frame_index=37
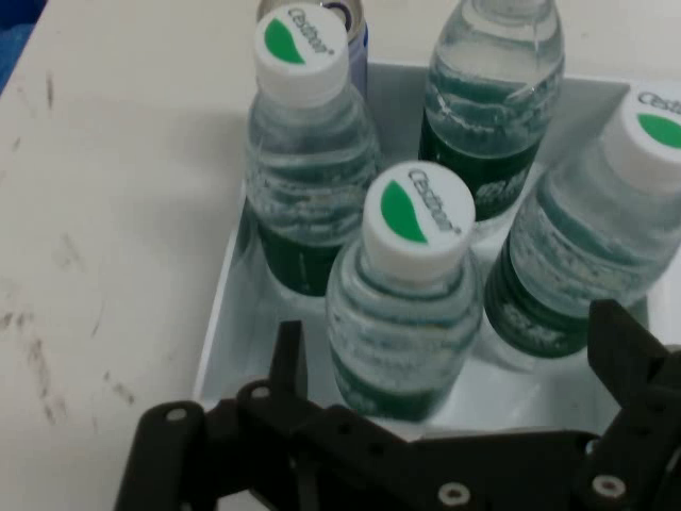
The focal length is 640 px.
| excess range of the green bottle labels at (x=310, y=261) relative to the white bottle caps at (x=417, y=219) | 0.11 m |
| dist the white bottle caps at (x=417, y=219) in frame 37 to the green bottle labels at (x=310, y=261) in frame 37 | 0.12 m |
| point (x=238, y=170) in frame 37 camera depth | 0.42 m |
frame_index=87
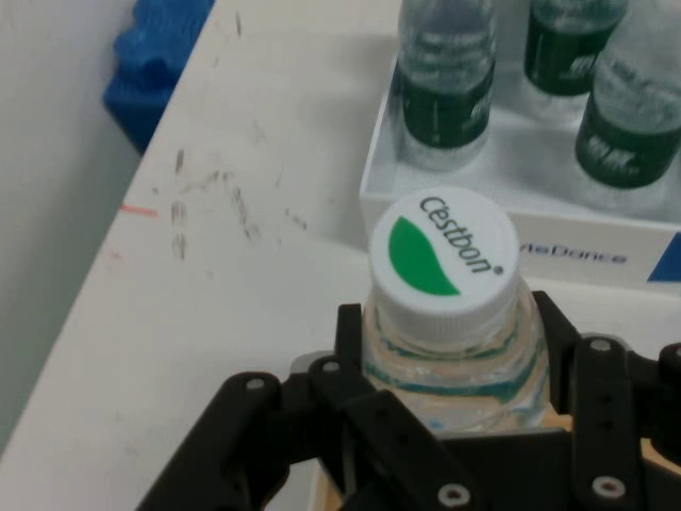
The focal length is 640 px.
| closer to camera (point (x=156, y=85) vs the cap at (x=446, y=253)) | the cap at (x=446, y=253) |
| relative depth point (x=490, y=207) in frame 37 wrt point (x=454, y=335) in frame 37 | 0.12 m |
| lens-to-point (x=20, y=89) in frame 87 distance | 0.59 m |
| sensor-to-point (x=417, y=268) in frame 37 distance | 0.18 m |
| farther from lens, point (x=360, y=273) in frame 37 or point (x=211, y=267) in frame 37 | point (x=211, y=267) in frame 37 |
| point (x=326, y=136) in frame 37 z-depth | 0.23 m |
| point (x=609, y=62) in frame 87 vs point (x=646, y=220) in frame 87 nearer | point (x=609, y=62) in frame 87 |
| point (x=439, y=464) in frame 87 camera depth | 0.10 m |
